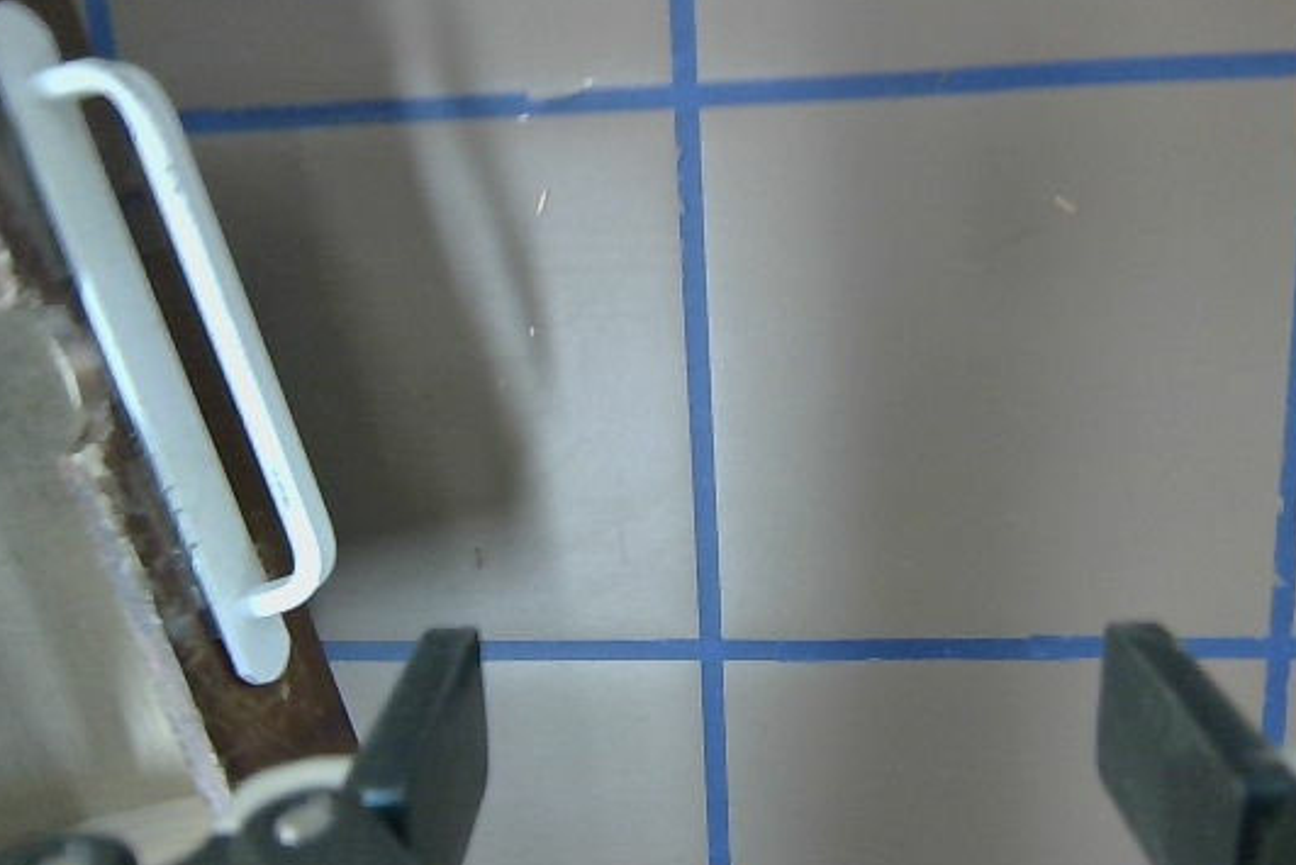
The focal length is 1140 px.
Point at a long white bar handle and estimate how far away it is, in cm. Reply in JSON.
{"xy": [42, 88], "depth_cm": 30.5}
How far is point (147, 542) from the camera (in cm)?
31.2
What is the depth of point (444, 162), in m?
0.458
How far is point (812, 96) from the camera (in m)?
0.439
